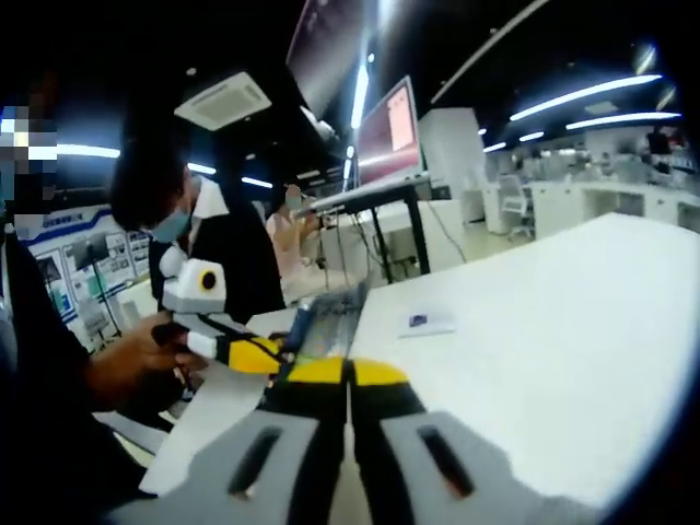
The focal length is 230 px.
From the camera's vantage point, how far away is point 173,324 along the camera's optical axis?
18.2 cm

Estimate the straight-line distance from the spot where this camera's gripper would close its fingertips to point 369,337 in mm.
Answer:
146

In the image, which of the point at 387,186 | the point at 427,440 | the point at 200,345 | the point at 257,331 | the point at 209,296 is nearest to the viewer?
the point at 427,440

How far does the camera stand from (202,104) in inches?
69.08

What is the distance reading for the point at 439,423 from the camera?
0.178 feet

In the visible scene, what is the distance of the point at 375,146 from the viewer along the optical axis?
61.5cm

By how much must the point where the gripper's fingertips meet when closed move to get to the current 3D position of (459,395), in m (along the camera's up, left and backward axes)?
(-0.056, -0.079, -0.020)

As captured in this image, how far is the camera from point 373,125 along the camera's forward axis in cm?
60.7

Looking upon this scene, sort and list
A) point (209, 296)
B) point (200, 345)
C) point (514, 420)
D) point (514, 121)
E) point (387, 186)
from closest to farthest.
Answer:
point (514, 420)
point (200, 345)
point (209, 296)
point (387, 186)
point (514, 121)

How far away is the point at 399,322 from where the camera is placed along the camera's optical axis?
285mm

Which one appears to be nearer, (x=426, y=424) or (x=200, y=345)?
(x=426, y=424)

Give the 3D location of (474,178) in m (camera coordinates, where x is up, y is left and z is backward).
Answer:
(1.491, -2.322, -3.641)

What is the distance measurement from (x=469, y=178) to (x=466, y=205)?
1.887 feet

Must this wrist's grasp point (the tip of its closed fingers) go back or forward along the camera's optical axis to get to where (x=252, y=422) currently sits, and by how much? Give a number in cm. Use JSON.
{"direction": "back", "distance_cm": 7.5}

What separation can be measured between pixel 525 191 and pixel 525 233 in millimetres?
648

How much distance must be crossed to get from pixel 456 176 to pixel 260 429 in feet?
15.916

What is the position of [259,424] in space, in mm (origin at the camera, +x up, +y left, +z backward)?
(-51, 27, -53)

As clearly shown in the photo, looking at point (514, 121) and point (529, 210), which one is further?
point (514, 121)

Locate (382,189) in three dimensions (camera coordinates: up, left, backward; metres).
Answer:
(0.132, -0.063, -0.422)

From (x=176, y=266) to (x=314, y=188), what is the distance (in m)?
5.427

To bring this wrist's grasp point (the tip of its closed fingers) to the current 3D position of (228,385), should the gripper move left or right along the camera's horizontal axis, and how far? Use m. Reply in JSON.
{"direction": "left", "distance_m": 0.152}

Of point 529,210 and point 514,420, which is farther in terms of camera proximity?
point 529,210

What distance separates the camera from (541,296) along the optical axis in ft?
0.732

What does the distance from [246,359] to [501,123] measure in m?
6.051

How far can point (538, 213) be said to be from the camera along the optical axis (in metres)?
2.013

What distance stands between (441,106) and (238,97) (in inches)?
156.78

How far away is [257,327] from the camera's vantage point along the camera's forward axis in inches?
14.13
